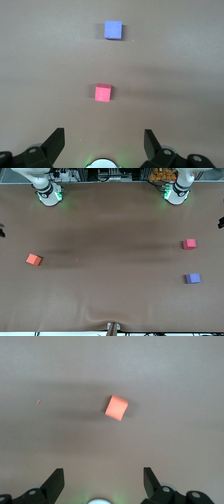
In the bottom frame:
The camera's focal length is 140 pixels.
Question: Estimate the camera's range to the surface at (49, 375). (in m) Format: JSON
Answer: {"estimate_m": 0.492}

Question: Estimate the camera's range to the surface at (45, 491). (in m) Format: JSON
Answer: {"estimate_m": 0.112}

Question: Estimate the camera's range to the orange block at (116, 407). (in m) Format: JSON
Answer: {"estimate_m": 0.471}

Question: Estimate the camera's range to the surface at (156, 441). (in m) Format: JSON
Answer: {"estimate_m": 0.558}

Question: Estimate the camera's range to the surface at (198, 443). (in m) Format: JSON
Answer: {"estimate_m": 0.551}

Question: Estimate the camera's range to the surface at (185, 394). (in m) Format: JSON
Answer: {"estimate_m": 0.489}

